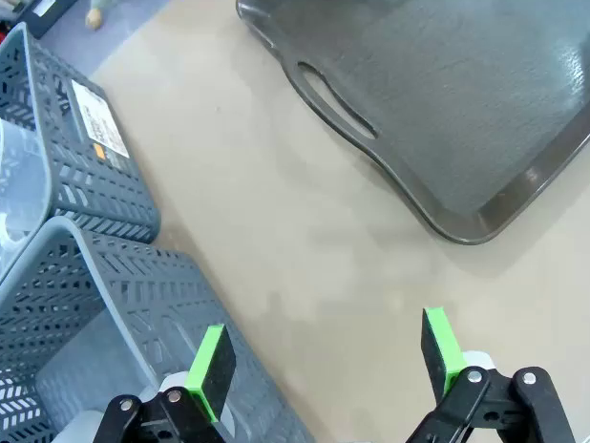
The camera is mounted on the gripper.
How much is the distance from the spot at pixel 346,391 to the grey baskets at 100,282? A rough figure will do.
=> Roughly 0.18 metres.
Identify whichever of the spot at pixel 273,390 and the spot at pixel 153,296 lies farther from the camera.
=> The spot at pixel 273,390.
